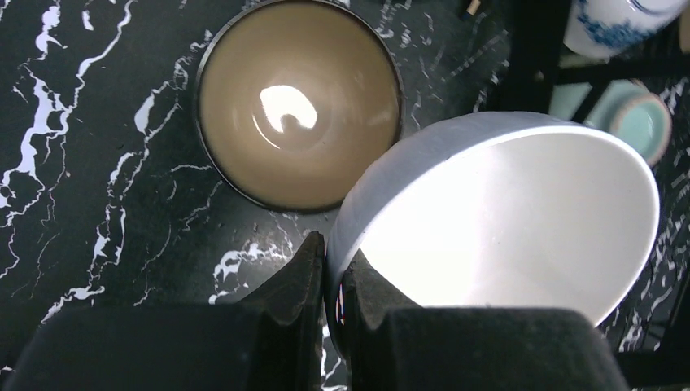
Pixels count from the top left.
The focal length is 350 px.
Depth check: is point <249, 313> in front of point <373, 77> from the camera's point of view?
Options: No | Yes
Yes
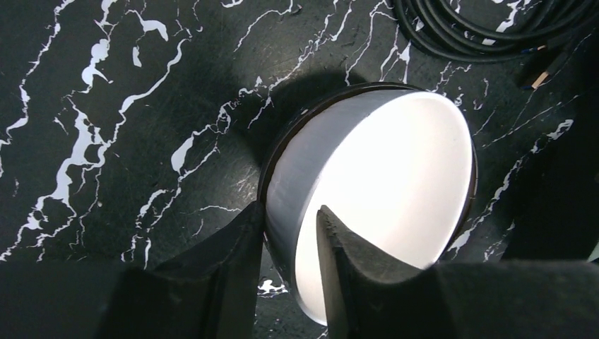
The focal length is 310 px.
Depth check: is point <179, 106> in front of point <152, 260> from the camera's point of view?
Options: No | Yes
Yes
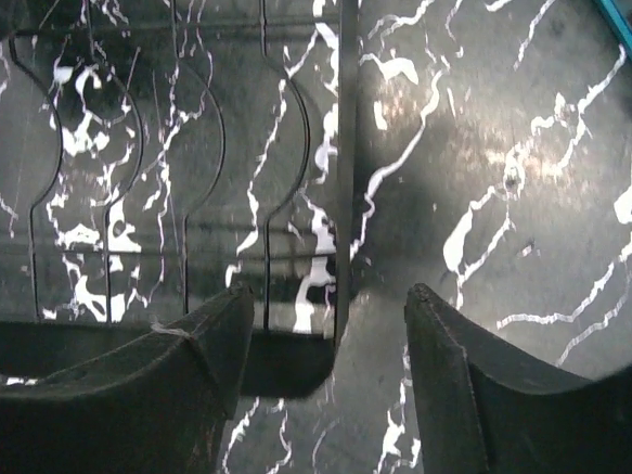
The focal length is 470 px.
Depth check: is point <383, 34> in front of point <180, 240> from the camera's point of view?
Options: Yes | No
Yes
